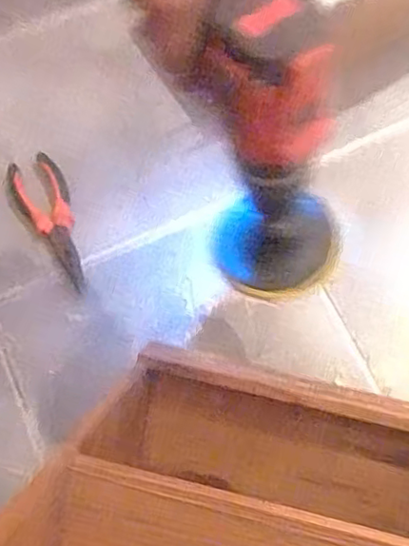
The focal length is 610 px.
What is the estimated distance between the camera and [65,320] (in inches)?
23.41

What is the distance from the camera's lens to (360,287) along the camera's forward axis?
23.17 inches

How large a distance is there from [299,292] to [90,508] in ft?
0.623

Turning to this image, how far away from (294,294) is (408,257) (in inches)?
9.29

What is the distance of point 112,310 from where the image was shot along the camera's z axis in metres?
0.595

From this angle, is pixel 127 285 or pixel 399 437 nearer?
pixel 399 437

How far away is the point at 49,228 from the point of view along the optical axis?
24.43 inches

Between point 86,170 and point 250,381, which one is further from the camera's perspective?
point 86,170

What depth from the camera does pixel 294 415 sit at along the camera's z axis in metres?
0.463

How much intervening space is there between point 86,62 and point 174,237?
252 millimetres

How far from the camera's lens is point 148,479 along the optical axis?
0.309 meters

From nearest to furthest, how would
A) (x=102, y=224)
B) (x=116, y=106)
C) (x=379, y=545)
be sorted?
(x=379, y=545) → (x=102, y=224) → (x=116, y=106)

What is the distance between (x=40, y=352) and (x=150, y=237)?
153mm

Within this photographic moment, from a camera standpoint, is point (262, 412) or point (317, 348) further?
point (317, 348)

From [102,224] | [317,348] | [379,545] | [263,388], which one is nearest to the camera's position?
[379,545]

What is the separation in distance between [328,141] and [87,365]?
13.25 inches

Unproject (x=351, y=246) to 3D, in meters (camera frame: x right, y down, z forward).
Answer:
(0.148, -0.026, 0.607)

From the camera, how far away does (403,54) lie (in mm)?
723

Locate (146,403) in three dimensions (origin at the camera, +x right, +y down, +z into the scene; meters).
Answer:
(-0.044, 0.101, 0.469)

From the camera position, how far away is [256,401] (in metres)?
0.467

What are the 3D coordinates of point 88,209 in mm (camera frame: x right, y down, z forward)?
(-116, -63, 635)

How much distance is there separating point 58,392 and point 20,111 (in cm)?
32.3

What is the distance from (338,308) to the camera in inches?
22.92
